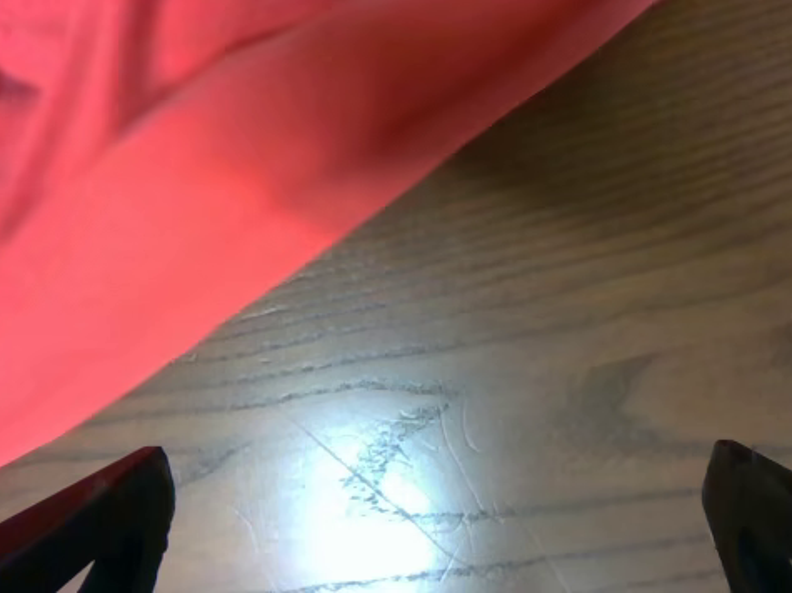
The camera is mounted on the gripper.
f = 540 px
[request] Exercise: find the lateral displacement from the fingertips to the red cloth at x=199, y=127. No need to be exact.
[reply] left 3 in
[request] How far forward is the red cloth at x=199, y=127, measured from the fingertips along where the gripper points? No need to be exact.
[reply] ~5 in
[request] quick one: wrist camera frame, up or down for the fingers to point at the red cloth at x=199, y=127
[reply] up
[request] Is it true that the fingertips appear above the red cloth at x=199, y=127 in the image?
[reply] no
